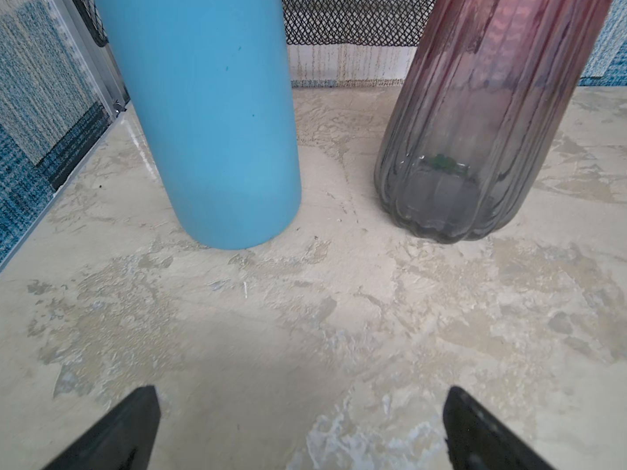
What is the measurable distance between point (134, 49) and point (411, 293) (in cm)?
19.5

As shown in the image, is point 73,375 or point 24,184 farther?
point 24,184

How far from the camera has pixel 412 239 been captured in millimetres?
228

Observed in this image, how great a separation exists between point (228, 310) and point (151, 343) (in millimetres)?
49

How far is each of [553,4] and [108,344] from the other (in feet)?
0.927

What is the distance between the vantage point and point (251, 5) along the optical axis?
127 millimetres

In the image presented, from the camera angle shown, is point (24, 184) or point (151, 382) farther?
point (24, 184)

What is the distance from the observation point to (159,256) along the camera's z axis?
0.216 meters

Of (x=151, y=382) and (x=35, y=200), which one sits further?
(x=35, y=200)

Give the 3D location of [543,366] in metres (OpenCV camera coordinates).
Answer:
(0.128, 0.069, 0.173)

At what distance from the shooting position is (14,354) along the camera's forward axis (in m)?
0.173

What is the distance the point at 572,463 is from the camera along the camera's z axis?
0.480ft

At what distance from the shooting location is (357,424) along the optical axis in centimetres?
15.4

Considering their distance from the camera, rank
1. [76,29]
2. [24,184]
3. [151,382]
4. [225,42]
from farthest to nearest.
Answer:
[76,29] > [24,184] > [151,382] > [225,42]

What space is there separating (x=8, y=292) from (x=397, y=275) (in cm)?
27.5

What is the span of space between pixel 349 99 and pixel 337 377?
0.294 metres

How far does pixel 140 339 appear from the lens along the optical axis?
179mm

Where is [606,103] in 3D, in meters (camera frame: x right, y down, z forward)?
(0.316, -0.132, 0.338)

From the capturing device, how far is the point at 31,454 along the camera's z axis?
0.143m

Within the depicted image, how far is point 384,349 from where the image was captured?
17.7 centimetres

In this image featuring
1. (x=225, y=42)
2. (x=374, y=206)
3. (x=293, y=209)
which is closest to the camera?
(x=225, y=42)

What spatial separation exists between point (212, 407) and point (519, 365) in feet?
0.564

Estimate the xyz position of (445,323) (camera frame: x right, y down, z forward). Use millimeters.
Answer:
(81, 51, 187)
